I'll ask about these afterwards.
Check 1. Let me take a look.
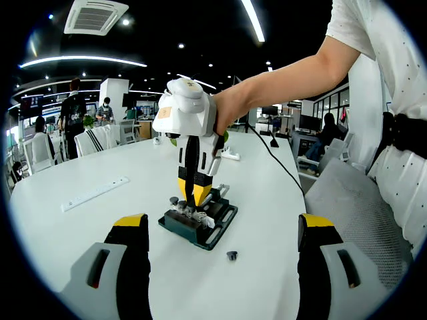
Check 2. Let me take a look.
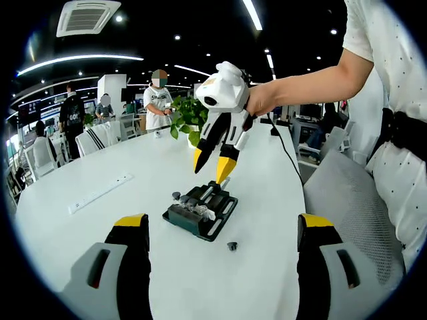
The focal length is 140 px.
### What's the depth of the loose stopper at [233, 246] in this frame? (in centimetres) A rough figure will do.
22 cm.

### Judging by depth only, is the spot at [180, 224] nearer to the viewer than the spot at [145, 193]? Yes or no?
Yes.

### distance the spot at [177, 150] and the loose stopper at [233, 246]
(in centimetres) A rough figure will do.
64 cm.

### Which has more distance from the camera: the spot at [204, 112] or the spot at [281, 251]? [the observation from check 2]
The spot at [204, 112].

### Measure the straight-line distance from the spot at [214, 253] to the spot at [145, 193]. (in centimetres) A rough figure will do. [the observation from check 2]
28 cm.

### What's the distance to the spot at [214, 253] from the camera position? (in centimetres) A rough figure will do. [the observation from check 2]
21 cm.

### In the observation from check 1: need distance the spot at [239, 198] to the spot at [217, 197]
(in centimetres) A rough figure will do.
12 cm.

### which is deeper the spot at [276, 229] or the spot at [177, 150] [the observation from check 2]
The spot at [177, 150].

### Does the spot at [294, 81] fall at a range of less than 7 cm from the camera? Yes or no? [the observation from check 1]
No.

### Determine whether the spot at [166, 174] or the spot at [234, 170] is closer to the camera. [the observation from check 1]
The spot at [166, 174].

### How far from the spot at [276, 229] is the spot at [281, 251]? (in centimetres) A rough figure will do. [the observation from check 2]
6 cm.

